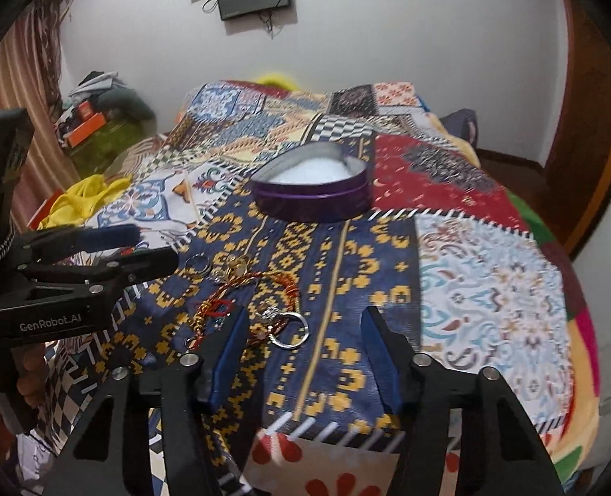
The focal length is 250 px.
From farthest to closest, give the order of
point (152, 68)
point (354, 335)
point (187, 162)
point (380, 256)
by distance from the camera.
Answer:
point (152, 68), point (187, 162), point (380, 256), point (354, 335)

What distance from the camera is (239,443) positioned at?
81 mm

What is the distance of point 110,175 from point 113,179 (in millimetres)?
108

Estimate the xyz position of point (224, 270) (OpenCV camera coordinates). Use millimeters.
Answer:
(-60, 16, 176)

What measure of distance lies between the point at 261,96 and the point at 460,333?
2.252 feet

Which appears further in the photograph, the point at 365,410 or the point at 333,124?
the point at 333,124

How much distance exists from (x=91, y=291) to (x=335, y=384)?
11.7 centimetres

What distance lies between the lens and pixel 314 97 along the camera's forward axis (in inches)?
27.85

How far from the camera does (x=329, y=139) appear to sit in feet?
1.055

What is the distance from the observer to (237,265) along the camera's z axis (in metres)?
0.176

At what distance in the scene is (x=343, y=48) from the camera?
1021 mm

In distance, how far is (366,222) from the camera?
186mm

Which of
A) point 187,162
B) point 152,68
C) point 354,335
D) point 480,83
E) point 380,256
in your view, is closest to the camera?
point 354,335

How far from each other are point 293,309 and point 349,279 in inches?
1.50

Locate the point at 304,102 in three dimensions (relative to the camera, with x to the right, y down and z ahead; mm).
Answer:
(-1, -456, 679)

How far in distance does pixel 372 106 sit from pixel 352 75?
0.807 meters

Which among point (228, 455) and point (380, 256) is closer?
point (228, 455)

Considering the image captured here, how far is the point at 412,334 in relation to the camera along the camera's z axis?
11.2 centimetres

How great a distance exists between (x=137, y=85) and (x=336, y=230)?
75.70 inches

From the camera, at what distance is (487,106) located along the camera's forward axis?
108.1 cm

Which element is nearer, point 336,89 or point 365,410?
point 365,410

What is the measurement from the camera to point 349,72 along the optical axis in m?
1.129

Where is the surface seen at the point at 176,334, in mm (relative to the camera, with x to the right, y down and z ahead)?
(-81, 54, 133)
